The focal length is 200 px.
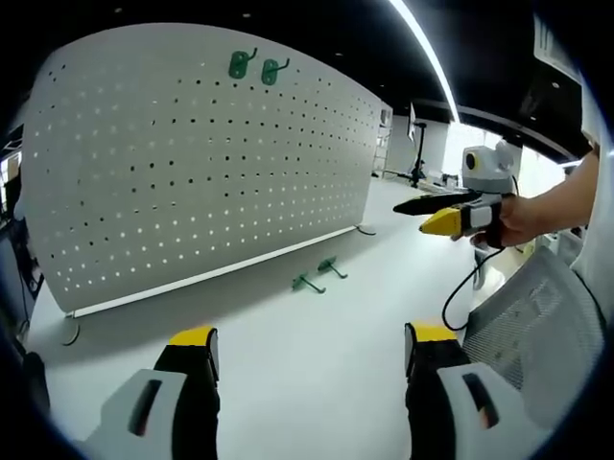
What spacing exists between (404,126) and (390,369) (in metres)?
5.819

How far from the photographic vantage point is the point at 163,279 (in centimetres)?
23.2

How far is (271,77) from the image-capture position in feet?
0.751

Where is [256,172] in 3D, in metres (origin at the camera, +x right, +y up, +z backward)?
(-0.078, 0.092, -0.286)

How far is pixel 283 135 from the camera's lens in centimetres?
29.1

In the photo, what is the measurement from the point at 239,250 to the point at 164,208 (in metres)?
0.143

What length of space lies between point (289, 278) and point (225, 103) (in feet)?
0.918

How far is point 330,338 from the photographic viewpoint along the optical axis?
8.73 inches

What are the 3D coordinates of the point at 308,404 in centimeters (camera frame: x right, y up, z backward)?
(-0.1, -16.0, -14.0)

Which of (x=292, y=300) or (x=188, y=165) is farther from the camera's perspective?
(x=292, y=300)

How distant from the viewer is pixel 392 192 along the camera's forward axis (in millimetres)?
1280

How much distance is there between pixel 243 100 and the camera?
0.722ft

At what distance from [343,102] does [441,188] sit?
3544mm

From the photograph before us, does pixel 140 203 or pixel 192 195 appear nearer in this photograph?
pixel 140 203

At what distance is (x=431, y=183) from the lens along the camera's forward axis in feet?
10.796

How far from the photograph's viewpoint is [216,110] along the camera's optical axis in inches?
7.99
